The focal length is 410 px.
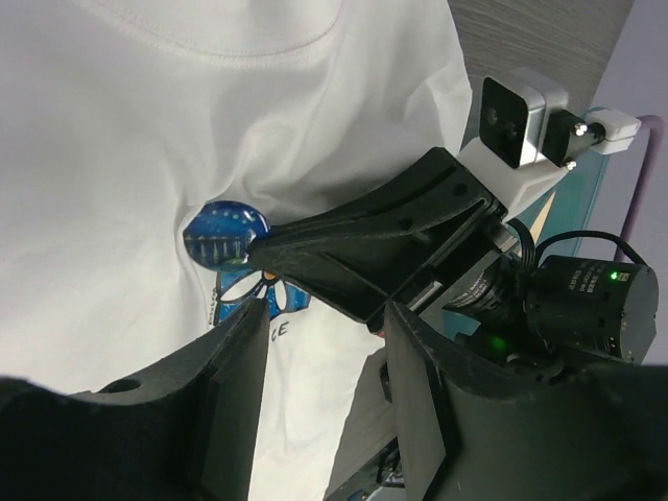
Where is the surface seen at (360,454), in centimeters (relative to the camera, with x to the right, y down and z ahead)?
(3.3, 26.3, 53.2)

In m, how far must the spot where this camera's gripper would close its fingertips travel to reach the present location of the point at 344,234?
0.068

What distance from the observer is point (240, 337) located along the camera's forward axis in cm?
10.1

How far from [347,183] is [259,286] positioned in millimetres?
83

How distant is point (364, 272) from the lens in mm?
228

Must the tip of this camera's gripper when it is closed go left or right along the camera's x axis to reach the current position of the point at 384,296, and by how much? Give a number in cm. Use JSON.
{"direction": "right", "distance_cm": 3.1}

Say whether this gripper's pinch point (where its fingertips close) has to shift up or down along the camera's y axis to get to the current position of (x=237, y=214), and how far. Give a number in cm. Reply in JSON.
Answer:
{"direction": "up", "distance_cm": 3.7}

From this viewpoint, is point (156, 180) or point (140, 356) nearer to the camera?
point (156, 180)

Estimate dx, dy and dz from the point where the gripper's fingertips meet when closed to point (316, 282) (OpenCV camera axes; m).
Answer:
(-0.007, -0.002, 0.080)

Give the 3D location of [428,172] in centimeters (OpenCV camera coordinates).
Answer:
(5.1, -4.4, 22.5)

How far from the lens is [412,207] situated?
21.3 cm

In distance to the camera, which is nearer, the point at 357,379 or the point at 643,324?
the point at 643,324

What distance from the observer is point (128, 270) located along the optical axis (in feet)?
0.610

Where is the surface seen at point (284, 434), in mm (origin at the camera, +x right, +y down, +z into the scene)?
(-43, 156, 350)

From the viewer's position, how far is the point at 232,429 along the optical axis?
9.1 centimetres

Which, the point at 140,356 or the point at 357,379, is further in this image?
the point at 357,379

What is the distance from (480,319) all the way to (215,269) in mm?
184

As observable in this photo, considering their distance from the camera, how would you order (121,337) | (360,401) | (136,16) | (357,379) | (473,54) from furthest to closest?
1. (360,401)
2. (357,379)
3. (473,54)
4. (121,337)
5. (136,16)

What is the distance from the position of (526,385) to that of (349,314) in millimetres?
168

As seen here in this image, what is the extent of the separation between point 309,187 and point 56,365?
153 mm

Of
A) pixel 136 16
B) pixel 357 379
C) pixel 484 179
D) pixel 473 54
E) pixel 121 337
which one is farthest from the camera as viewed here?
pixel 357 379

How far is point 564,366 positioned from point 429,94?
0.665 ft

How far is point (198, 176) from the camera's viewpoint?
0.191 metres

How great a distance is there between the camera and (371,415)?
499mm

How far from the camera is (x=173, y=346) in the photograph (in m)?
0.224

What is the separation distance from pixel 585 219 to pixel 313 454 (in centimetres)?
45.9

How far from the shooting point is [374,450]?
0.566 metres
